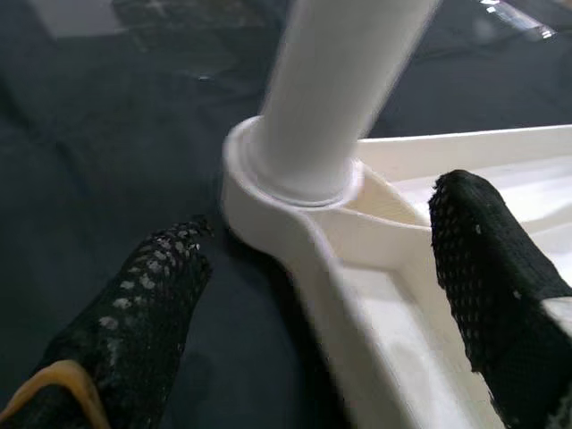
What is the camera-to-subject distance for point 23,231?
0.138 meters

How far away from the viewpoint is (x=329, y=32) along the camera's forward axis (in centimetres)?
10.2

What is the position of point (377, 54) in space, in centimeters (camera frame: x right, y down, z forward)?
(2.5, -4.5, 10.6)

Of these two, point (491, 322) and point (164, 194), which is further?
point (164, 194)

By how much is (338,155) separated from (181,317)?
8.0 centimetres

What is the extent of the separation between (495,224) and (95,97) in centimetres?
19.7

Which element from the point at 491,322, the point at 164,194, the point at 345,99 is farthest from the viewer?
the point at 164,194

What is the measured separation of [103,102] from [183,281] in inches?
5.92

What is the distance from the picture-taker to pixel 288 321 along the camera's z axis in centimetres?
14.3

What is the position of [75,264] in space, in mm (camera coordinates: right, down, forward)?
(-82, 21, 136)

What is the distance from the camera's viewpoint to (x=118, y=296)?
0.063 meters

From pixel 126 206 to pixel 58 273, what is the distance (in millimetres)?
38

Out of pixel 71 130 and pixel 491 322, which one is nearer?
pixel 491 322

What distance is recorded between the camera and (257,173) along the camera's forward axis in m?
0.141

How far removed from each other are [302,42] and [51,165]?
125mm

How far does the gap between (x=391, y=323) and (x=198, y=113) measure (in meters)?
0.148

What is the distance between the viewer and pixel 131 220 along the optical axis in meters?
0.154

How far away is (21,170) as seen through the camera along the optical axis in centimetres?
15.4

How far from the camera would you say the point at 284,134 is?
129 millimetres

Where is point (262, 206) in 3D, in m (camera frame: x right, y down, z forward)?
(-0.011, -0.001, 0.138)

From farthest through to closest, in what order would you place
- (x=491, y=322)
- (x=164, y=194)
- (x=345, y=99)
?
(x=164, y=194) → (x=345, y=99) → (x=491, y=322)

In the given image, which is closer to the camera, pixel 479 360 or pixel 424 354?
pixel 479 360

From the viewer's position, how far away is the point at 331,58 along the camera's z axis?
106 mm
